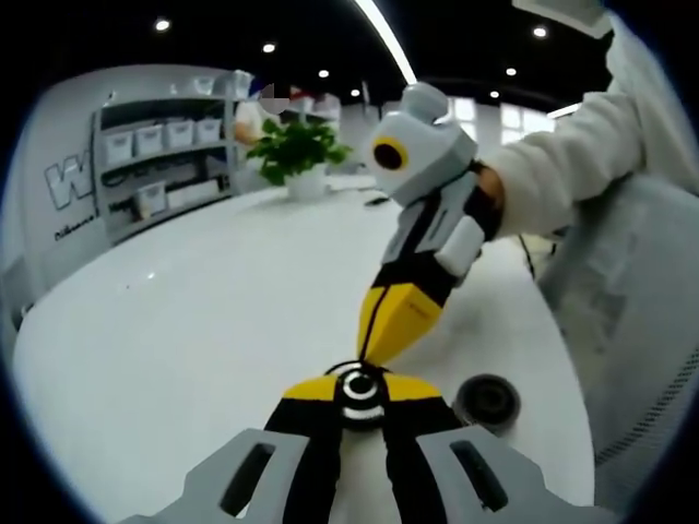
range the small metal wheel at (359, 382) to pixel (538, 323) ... 186 mm
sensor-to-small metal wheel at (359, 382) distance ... 117 mm
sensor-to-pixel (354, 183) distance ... 1174 mm
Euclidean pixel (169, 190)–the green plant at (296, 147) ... 2268 mm
